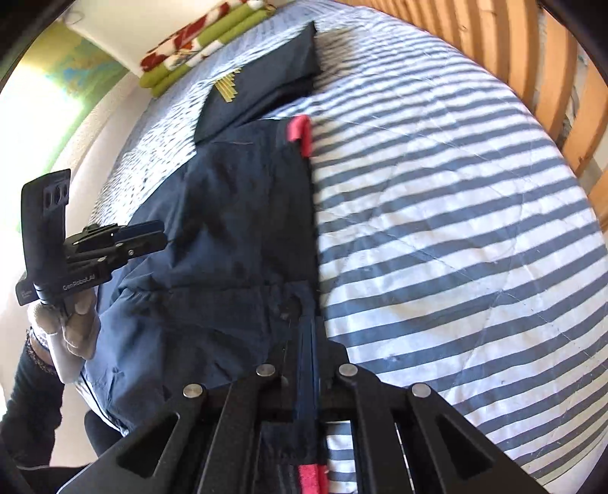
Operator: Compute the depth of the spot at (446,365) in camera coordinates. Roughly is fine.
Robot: Roughly 12 cm from the viewpoint.
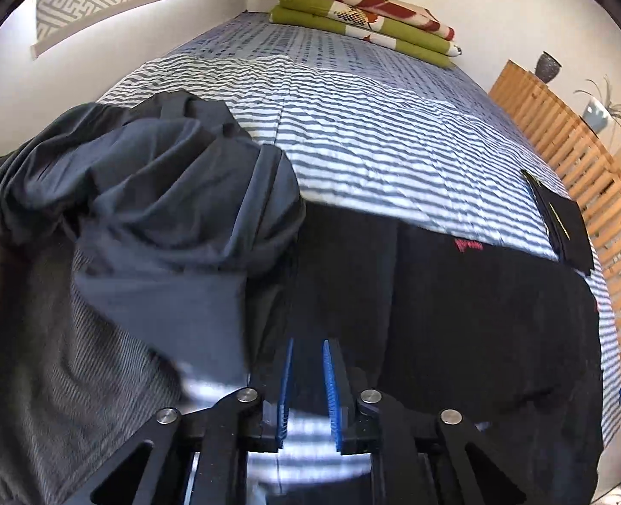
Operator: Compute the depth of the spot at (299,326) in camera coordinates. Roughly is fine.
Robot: Roughly 24 cm from the viewpoint.
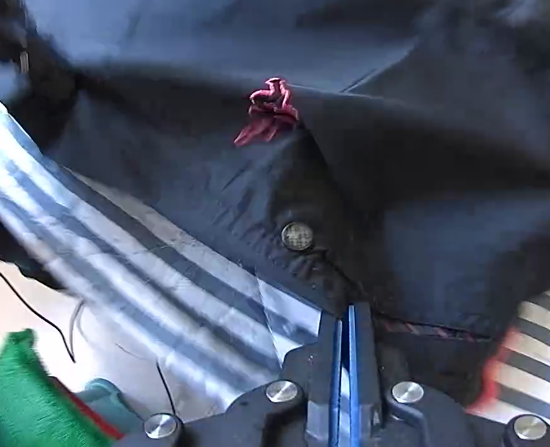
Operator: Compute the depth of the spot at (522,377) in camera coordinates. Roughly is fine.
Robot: Roughly 19 cm from the viewpoint.
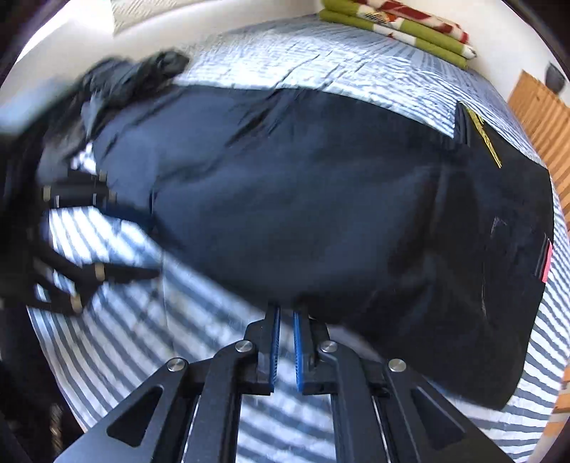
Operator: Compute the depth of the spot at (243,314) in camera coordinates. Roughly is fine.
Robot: Roughly 15 cm from the viewpoint.
